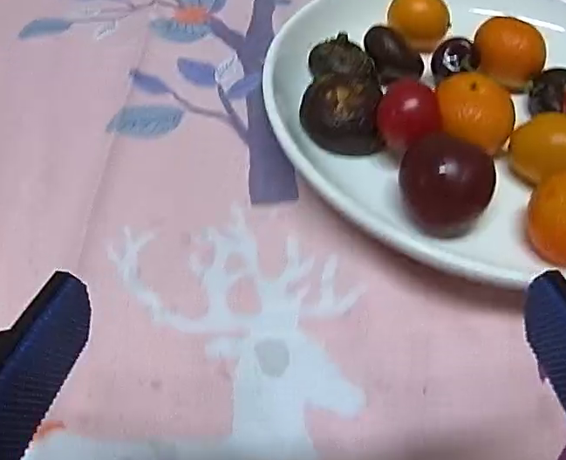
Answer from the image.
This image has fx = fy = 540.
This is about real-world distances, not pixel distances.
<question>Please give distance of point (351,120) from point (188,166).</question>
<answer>0.082 metres.</answer>
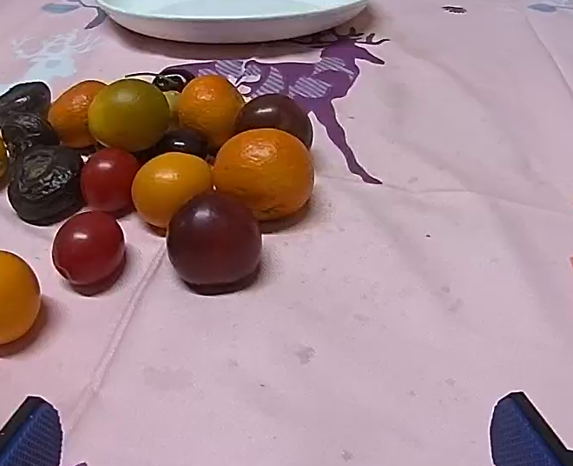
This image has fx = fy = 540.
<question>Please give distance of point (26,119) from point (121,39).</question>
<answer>0.179 metres.</answer>
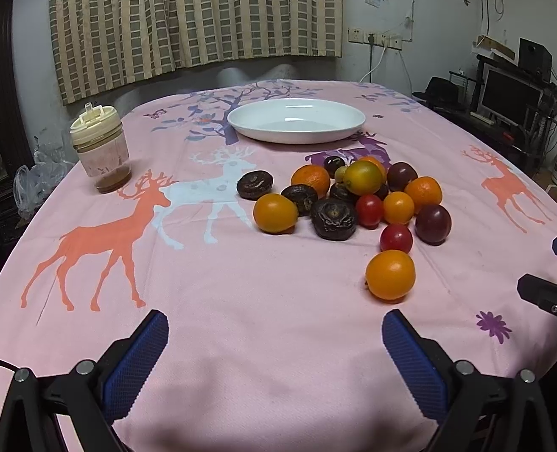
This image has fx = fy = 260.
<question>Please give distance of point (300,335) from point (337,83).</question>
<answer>0.893 metres.</answer>
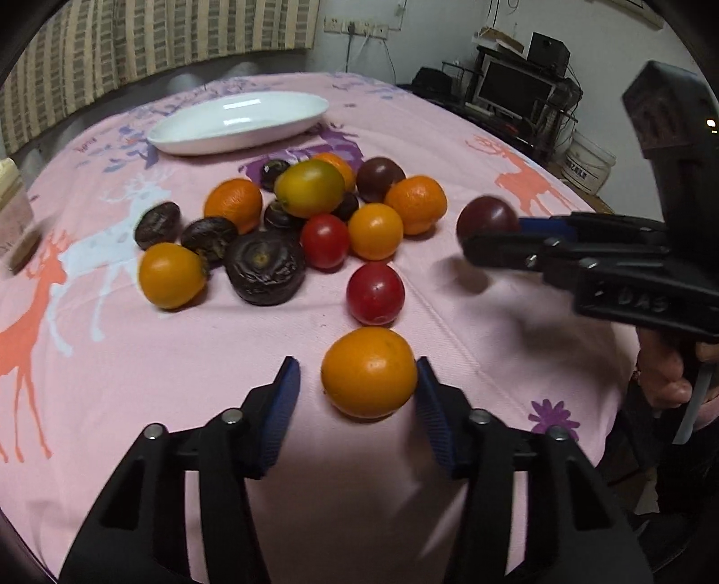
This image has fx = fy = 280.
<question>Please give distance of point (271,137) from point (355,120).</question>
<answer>0.174 metres.</answer>
